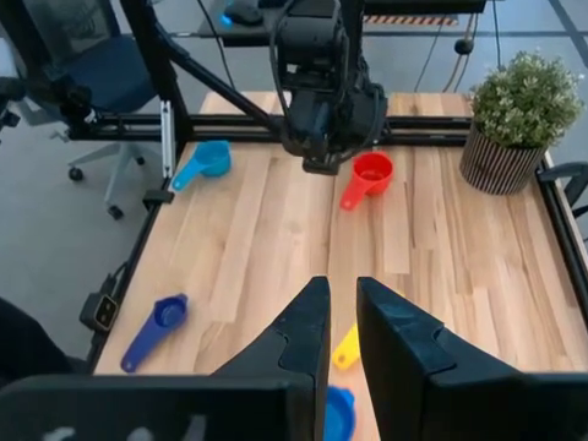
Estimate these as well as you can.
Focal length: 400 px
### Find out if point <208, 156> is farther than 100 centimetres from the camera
No

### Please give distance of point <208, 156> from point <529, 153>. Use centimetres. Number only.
59

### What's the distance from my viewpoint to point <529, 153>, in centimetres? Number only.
64

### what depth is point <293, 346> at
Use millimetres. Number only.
67

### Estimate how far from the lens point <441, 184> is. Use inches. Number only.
30

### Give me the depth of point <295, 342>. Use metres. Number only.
0.07

